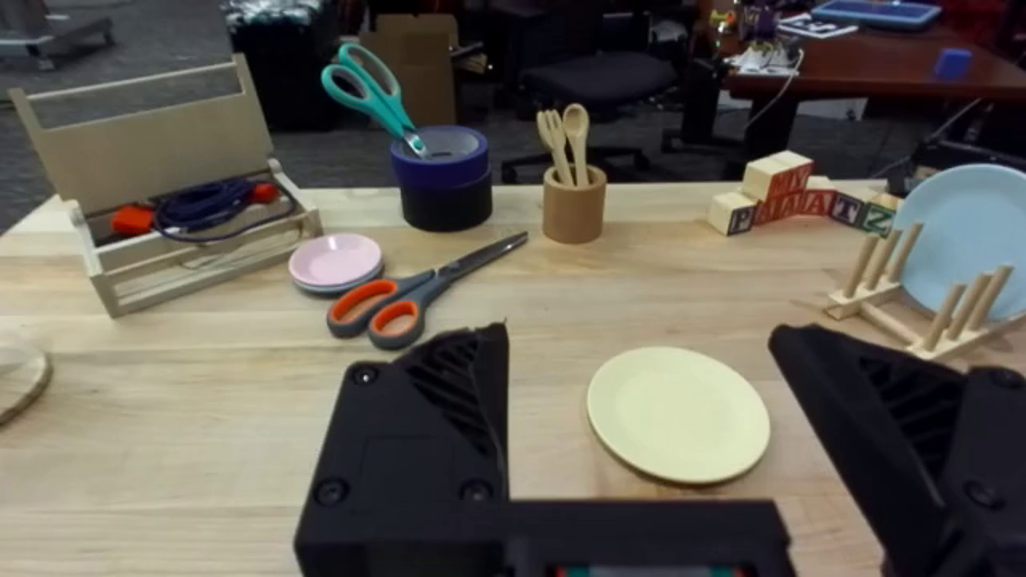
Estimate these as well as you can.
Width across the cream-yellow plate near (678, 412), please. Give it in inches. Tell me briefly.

Just about 4.5 inches.

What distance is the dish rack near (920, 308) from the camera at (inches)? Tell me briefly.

Close to 18.6 inches.

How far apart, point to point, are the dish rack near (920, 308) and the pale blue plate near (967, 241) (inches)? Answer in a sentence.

I'd say 2.6 inches.

